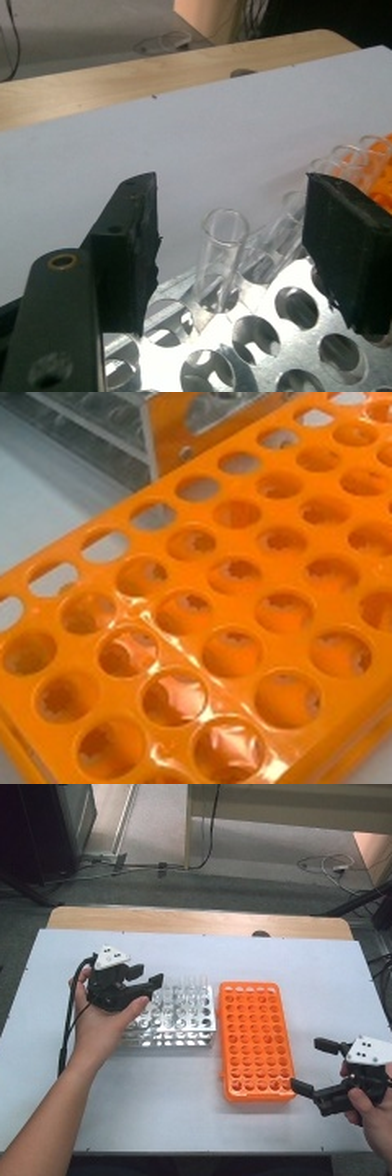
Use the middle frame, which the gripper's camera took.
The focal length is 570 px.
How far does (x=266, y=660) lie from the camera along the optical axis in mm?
165

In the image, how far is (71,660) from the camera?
0.562ft

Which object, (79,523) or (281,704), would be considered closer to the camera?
(281,704)

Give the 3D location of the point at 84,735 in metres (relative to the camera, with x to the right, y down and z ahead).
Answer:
(-0.031, 0.041, 0.154)

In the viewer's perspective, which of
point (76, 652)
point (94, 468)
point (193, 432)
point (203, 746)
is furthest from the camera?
point (94, 468)

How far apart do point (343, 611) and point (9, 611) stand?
0.424 feet

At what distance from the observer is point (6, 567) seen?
0.902ft

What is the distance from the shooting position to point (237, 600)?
0.596ft

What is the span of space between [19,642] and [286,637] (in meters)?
0.09

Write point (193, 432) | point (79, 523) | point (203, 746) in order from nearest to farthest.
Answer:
1. point (203, 746)
2. point (193, 432)
3. point (79, 523)

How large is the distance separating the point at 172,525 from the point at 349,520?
0.06 meters

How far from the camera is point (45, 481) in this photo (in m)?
0.32

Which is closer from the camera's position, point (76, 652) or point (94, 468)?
point (76, 652)

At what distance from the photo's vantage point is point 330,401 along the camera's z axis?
0.26 metres

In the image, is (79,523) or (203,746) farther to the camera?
(79,523)

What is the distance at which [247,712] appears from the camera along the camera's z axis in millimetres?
155

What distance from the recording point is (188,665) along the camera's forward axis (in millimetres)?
167

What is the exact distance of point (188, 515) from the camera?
8.34 inches

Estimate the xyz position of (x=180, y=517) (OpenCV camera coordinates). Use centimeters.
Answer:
(-0.6, -2.6, 21.1)

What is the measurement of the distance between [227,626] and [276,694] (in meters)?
0.03

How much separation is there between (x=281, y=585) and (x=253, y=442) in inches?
3.20

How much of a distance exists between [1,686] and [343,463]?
15.2cm

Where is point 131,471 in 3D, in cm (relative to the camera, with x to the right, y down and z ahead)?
(-3.2, -5.7, 27.7)
